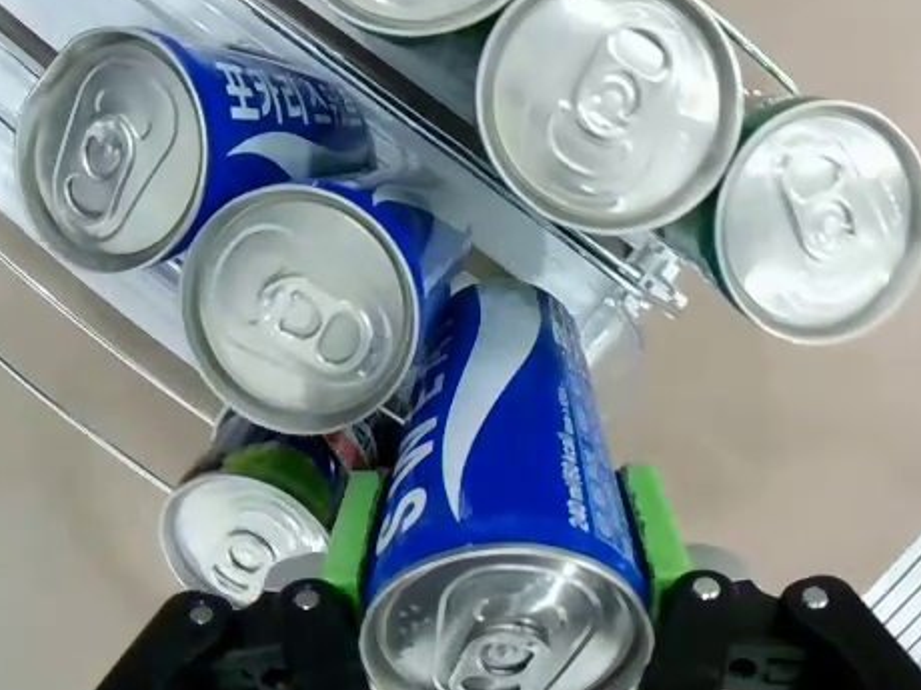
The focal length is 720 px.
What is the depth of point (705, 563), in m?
0.120
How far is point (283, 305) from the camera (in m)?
0.137
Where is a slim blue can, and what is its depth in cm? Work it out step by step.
Location: (483, 453)
Opposite edges: (383, 500), (625, 511)
Size in the image = sqrt((625 - 383)**2 + (511 - 500)**2) = 242 px
Actual size ~ 4.4 cm
Distance = focal length * actual size / size in the image = 720 * 4.4 / 242 = 13.1 cm
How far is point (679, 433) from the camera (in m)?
0.312
